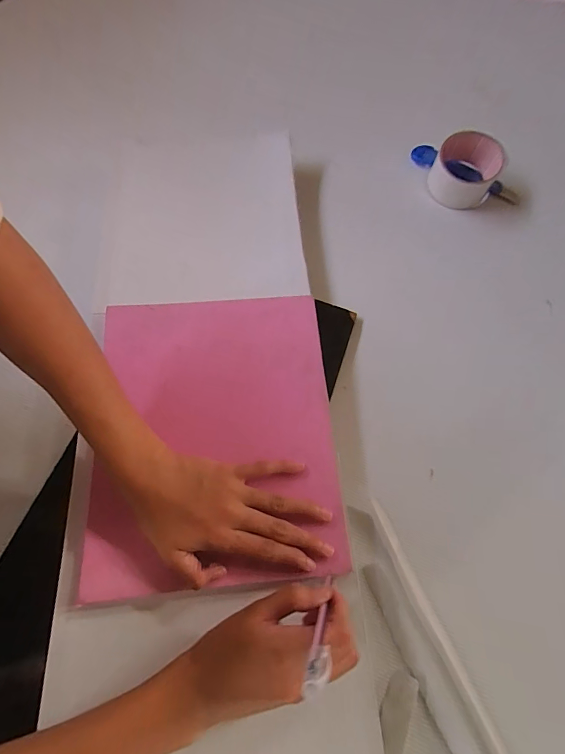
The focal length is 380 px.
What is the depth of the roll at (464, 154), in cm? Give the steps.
Endpoints: (484, 133), (447, 207)
True span ≈ 11.2 cm
Span in the image = √((484 - 447)² + (207 - 133)²) = 83 px
Distance from the camera = focal length × true span / span in the image = 380 × 11.2 / 83 = 51.3 cm
